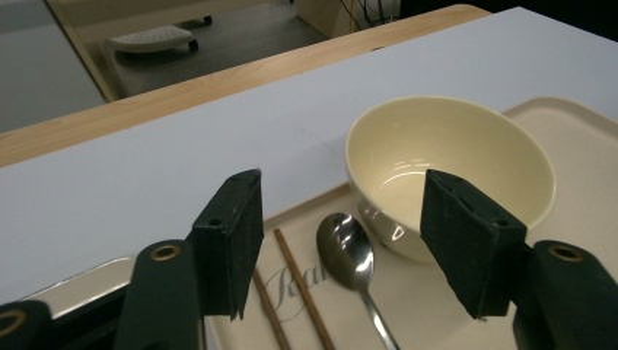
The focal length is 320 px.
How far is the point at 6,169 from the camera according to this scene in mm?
282

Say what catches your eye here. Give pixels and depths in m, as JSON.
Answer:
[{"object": "metal spoon", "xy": [347, 244], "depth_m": 0.201}, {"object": "cream bowl", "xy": [445, 159], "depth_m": 0.246}]

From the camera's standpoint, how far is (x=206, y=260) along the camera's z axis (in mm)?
71

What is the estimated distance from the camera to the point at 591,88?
347mm

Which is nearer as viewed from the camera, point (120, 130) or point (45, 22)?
point (120, 130)

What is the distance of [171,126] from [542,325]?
0.327 m

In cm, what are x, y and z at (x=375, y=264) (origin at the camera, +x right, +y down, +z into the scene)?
(4.4, 6.0, 21.2)

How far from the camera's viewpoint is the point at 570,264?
0.061m

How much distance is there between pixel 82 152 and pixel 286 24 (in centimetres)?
178.2

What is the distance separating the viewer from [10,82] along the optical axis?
1.039 m

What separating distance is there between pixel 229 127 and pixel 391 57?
227 mm

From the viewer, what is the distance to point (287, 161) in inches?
11.10

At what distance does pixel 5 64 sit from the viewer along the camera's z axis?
1004 mm

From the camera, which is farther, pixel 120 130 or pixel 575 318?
pixel 120 130

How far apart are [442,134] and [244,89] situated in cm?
25.5

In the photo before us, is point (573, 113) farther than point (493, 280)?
Yes

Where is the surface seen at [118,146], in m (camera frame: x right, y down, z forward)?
(-0.182, -0.027, 0.300)

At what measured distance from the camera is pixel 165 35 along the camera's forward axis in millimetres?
1560
